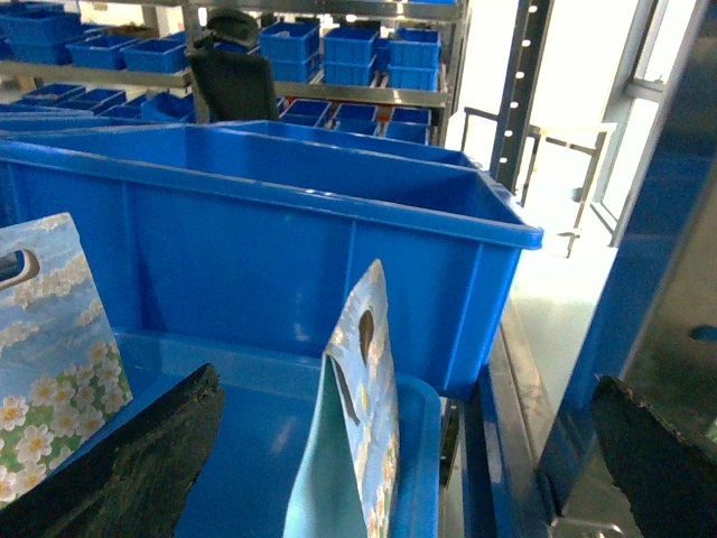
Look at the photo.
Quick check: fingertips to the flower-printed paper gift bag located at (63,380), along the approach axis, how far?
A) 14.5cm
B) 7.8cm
A
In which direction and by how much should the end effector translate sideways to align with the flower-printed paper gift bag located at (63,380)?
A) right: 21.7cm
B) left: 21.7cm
B
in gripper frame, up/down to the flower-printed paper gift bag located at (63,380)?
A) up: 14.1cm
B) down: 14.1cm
B
